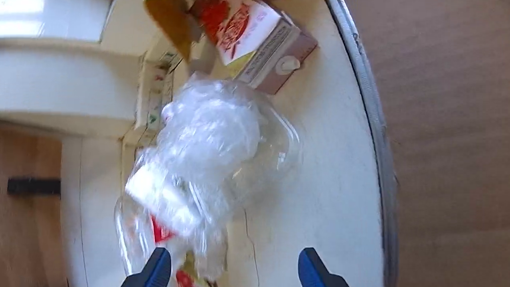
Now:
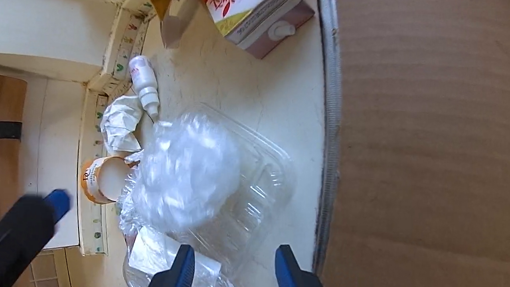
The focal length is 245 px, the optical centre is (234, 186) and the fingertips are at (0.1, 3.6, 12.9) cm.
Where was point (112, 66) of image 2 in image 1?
[145, 118]
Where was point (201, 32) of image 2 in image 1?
[221, 71]
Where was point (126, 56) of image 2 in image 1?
[157, 107]
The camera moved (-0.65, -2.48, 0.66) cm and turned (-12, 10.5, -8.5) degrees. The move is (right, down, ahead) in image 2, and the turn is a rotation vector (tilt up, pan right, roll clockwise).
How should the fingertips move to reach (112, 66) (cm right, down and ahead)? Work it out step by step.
In image 1: (145, 118)
Lens distortion: too large to triangulate
Depth ≈ 24.4 cm
Right of the camera ≈ -14.7 cm
Down from the camera ≈ -14.5 cm
From the fingertips = (right, down, depth) − fingertips = (-14.7, -14.5, 24.4) − (0.1, 3.6, 12.9) = (-14.8, -18.1, 11.5) cm
Between the fingers? no
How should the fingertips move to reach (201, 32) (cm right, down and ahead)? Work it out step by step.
In image 1: (221, 71)
Lens distortion: too large to triangulate
Depth ≈ 19.2 cm
Right of the camera ≈ -3.0 cm
Down from the camera ≈ -14.1 cm
From the fingertips = (right, down, depth) − fingertips = (-3.0, -14.1, 19.2) − (0.1, 3.6, 12.9) = (-3.1, -17.7, 6.3) cm
Between the fingers? no
